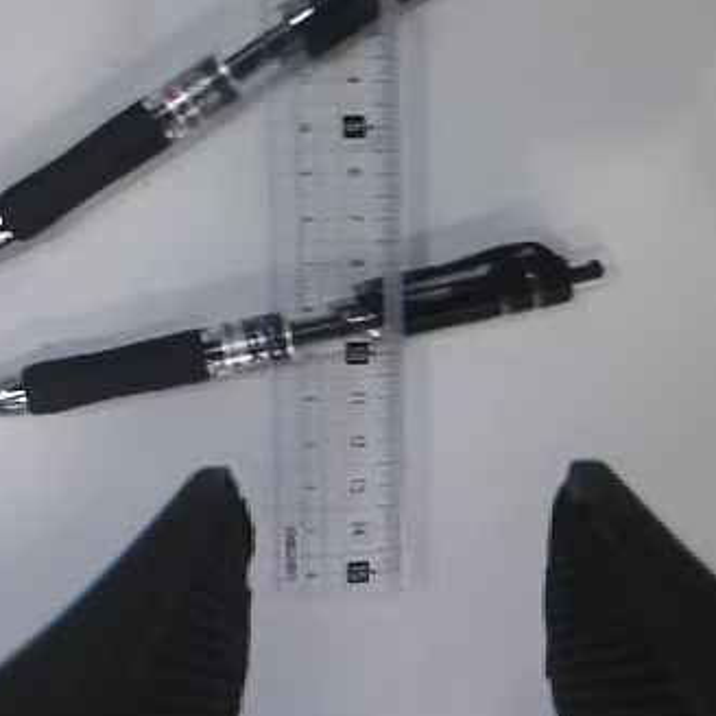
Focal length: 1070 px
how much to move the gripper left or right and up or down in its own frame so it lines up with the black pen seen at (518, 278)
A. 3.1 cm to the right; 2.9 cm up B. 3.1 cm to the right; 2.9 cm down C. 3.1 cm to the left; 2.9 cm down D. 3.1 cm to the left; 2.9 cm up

B. 3.1 cm to the right; 2.9 cm down

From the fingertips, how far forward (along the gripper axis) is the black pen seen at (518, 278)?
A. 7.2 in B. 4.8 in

B. 4.8 in

